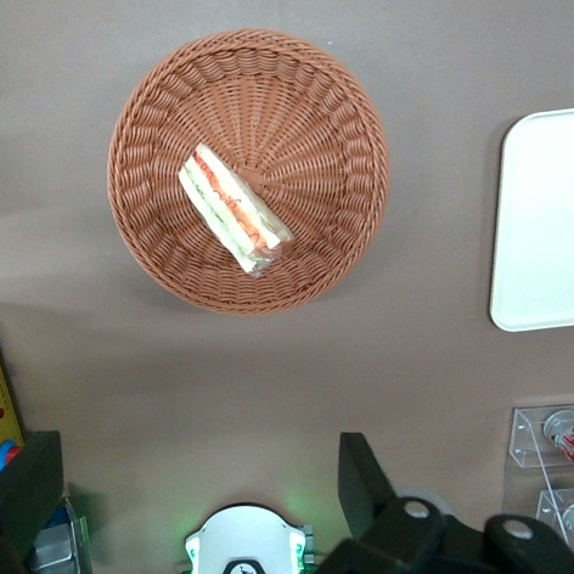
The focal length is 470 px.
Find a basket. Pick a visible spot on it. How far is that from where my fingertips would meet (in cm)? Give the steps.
Where the fingertips would meet: pixel (204, 439), depth ≈ 16.3 cm
Basket: pixel (152, 111), depth ≈ 48.5 cm
Forward = object depth − fingertip depth = 48.5 − 16.3 = 32.2 cm
Right of the fingertips ≈ -7.7 cm
Down from the fingertips ≈ -23.5 cm
Total distance = √(forward² + right² + down²) = √(32.2² + (-7.7)² + (-23.5)²) = 40.6 cm
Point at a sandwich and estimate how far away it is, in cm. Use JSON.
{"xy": [232, 207], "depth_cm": 46.4}
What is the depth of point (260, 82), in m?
0.493
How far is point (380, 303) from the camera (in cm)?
60.1
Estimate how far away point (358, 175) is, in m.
0.511
